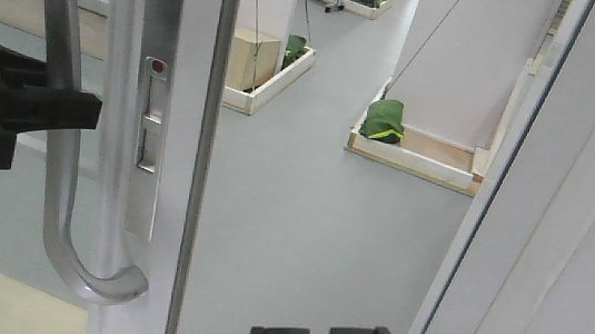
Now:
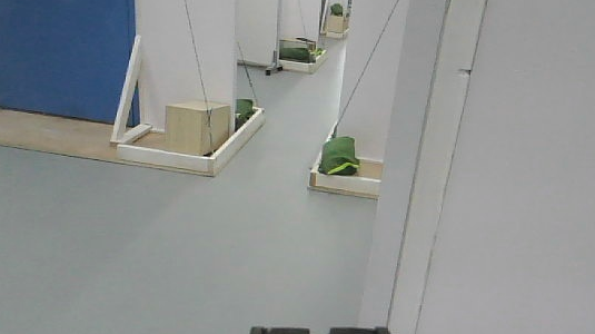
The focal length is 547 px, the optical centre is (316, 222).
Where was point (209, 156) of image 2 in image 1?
[249, 92]
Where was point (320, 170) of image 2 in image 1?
[361, 132]
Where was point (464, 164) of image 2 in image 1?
[586, 264]
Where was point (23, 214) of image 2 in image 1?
hidden
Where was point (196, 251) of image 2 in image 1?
[216, 195]
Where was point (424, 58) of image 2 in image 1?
[578, 116]
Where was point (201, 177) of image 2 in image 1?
[237, 113]
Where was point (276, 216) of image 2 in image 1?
[306, 173]
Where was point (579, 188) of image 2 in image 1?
out of view
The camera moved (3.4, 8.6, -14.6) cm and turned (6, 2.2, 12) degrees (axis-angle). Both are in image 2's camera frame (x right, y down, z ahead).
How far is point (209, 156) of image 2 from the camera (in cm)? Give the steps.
Same point in image 1: (249, 92)
Lens distortion: small
Without the rotation = (249, 92) rotated by (-6, -2.2, -12) degrees = (210, 169)
Parallax in y = 169 - 156 = 13 px
Pixels from centre = 169 - 222 = -53 px
Depth = (focal length * move down - pixels from centre * move ahead) / parallax = (547 * 8.6 - (-53) * (-14.6)) / 13 = (4704.2 - 773.8) / 13 = 3930.4 / 13 = 302.3 cm
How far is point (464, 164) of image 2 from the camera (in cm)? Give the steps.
Same point in image 1: (586, 264)
Lens distortion: small
Without the rotation = (586, 264) rotated by (-6, -2.2, -12) degrees = (571, 266)
Parallax in x = 571 - 464 = 107 px
Pixels from centre = 571 - 316 = 255 px
Depth = (focal length * move right - pixels from centre * move ahead) / parallax = (547 * 3.4 - 255 * (-14.6)) / 107 = (1859.8 - (-3723)) / 107 = 5582.8 / 107 = 52.2 cm
